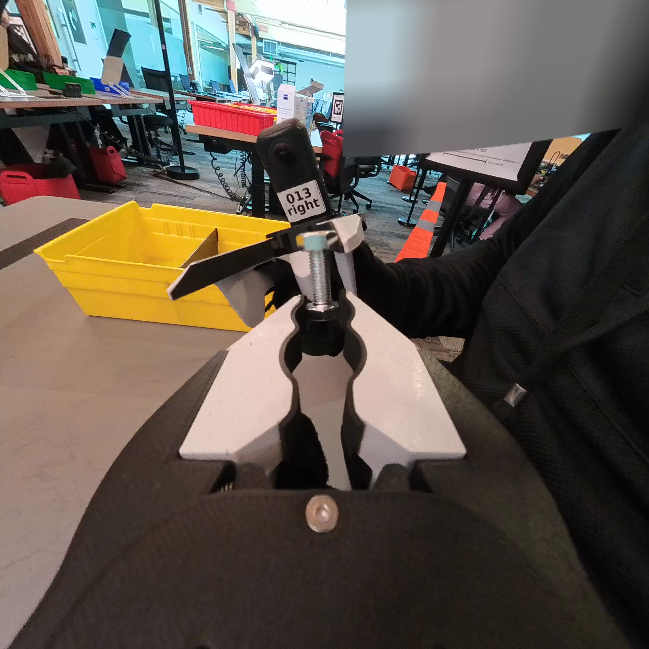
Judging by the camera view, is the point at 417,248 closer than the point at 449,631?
No

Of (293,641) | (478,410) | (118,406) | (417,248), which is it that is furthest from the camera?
(417,248)

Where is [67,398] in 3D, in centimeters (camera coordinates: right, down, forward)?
(-27.7, 7.9, 29.4)

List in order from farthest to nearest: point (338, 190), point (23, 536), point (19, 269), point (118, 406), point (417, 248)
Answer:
1. point (338, 190)
2. point (417, 248)
3. point (19, 269)
4. point (118, 406)
5. point (23, 536)

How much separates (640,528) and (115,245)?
2.033 feet

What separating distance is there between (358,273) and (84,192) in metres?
3.494

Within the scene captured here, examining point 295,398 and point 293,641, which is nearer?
point 293,641

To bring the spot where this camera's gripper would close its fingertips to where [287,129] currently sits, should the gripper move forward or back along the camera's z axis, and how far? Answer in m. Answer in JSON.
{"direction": "forward", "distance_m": 0.069}

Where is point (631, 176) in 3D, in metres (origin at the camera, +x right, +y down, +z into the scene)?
(0.212, -0.102, 0.188)

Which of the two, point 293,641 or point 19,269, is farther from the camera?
point 19,269

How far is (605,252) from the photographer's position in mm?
189

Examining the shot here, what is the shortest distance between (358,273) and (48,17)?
16.451 ft

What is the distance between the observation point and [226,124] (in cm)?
153.2

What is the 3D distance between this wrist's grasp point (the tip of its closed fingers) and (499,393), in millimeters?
182

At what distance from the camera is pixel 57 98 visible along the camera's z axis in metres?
1.984

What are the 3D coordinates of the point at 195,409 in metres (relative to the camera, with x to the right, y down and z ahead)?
(-0.035, 0.023, 0.073)

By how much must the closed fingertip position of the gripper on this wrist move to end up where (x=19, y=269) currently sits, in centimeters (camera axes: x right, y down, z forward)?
(-50.4, -7.5, 29.8)

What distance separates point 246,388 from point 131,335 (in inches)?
15.01

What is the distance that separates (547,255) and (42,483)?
47.3cm

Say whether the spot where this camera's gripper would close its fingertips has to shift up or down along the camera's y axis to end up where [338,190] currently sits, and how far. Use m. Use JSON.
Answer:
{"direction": "up", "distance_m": 1.159}

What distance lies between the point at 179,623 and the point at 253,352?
64 millimetres

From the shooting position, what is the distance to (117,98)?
8.068 feet

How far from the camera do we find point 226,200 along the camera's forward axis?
2.977 metres

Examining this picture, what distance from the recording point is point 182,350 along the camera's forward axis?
0.367m

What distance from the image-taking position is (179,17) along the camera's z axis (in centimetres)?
488.3

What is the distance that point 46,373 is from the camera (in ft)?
1.024

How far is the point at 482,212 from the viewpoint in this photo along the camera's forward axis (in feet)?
7.664
